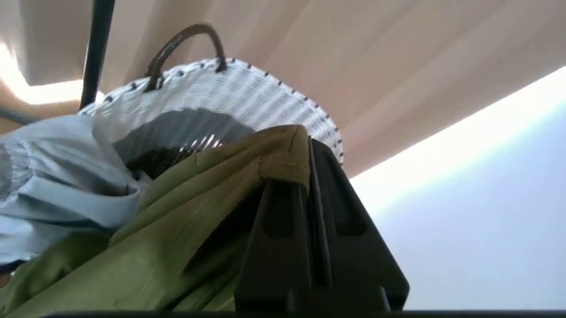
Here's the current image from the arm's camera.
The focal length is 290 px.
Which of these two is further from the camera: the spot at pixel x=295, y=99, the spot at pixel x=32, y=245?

It would be the spot at pixel x=295, y=99.

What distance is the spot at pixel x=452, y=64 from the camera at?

Approximately 59.7 centimetres.

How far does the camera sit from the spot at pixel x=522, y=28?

Somewhere near 52.0 centimetres.

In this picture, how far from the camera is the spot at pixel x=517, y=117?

I'd say 65.9 centimetres.

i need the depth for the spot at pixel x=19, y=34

Depth: 58.4 centimetres.

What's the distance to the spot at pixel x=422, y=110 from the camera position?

It's 72.4 centimetres away.

